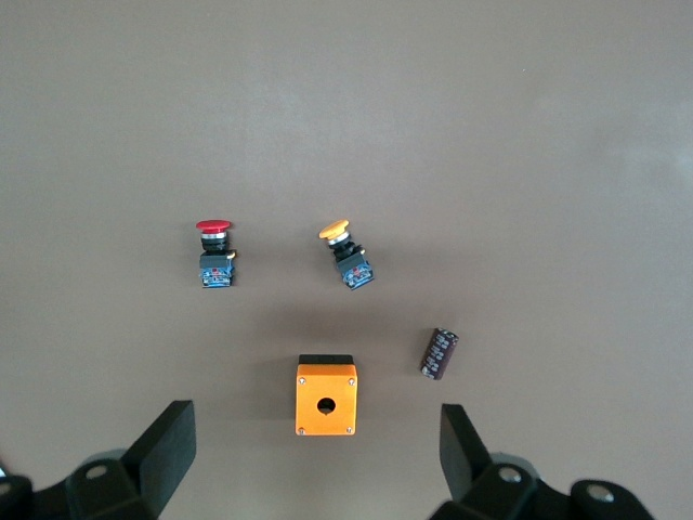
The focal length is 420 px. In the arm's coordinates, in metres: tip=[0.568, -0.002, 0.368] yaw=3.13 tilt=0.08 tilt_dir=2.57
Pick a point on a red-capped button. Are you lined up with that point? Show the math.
Red-capped button: at (208, 226)
Where the gripper would land: (318, 263)
Error right in the image: about -0.126 m
Error up in the image: about 0.051 m
Image right, in the arm's axes = (cos(yaw), sin(yaw)) = (cos(3.13), sin(3.13)) = (-1.000, 0.012)
Image up, in the arm's axes = (-sin(yaw), cos(yaw)) = (-0.012, -1.000)
Move = error right * image right + error up * image up = -0.126 * (-1.000, 0.012) + 0.051 * (-0.012, -1.000) = (0.125, -0.053) m
Goal = tip + move = (0.568, -0.002) + (0.125, -0.053) = (0.693, -0.055) m
Length of the move = sqrt(0.125^2 + (-0.053)^2) = 0.136 m
Lined up (within 0.02 m)? 0.136 >= 0.02, so no
